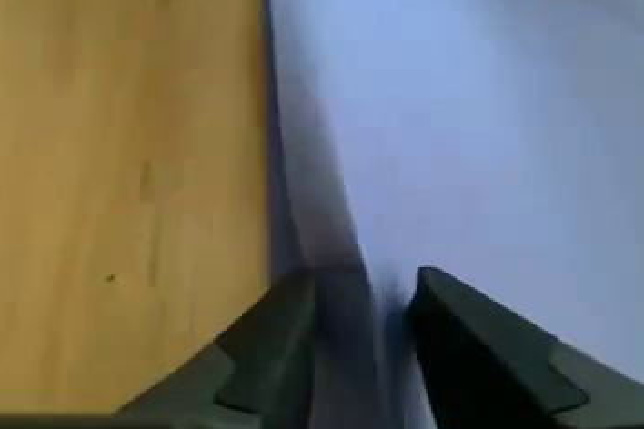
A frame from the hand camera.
For pointing straight at the periwinkle blue sheet at <579, 131>, is the needed shift up or down in the camera frame?

up

In this picture, the periwinkle blue sheet at <579, 131> is left of the gripper or right?

right

How far in front of the end effector tip, along its axis, is the periwinkle blue sheet at <579, 131>? A rough figure will do.

7cm

